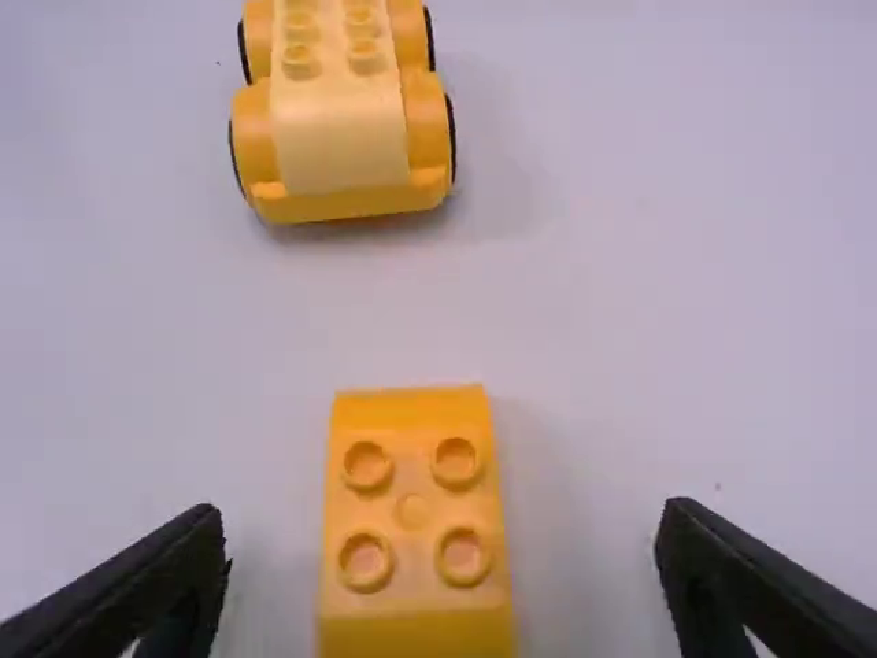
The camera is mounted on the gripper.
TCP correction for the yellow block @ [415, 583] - 0.5 centimeters to the left, 0.2 centimeters down.
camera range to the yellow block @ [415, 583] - 8.8 centimeters.
